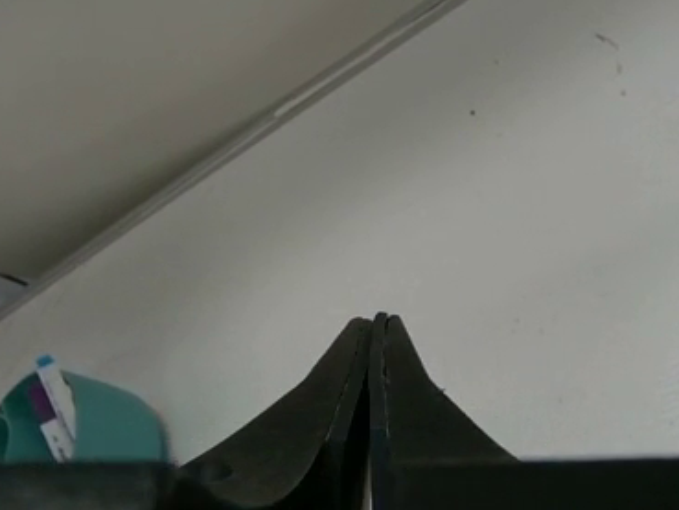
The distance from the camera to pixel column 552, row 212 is 46.0 cm.
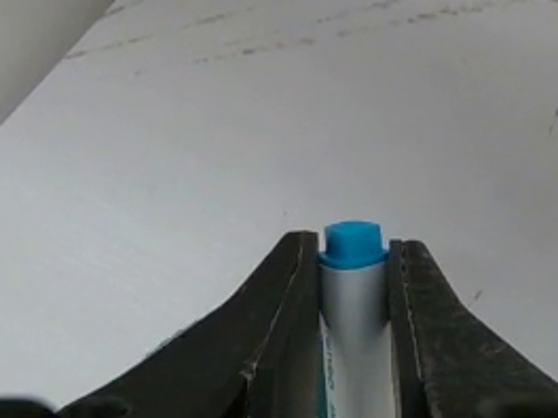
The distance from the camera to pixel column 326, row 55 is 43.0 cm.
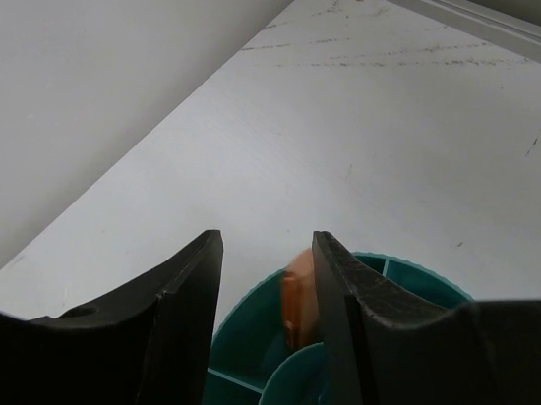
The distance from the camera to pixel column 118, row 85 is 38.8 cm.
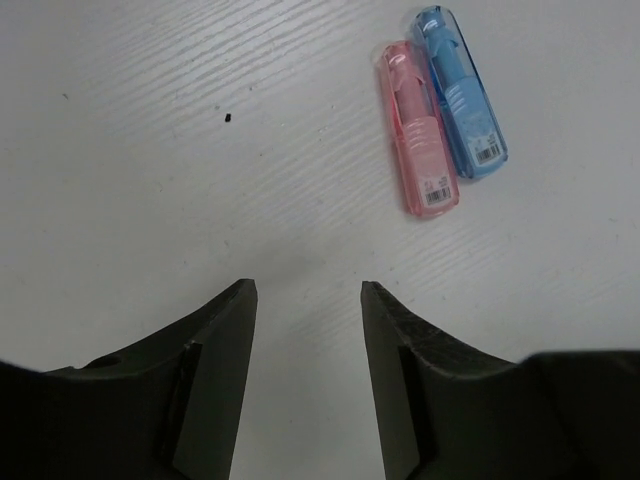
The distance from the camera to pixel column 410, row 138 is 19.0 cm.
